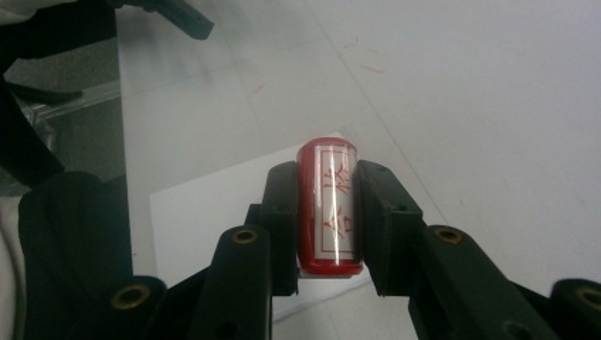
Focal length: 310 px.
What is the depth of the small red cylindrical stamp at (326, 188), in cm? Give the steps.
True size: about 4.4 cm
Opposite edges: (324, 138), (331, 275)
Size in the image = sqrt((331 - 324)^2 + (275 - 138)^2) = 137 px
Depth = focal length * true size / size in the image = 310 * 4.4 / 137 = 10.0 cm
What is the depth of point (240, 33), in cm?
30.7
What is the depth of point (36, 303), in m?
0.26
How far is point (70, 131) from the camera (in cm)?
94.7
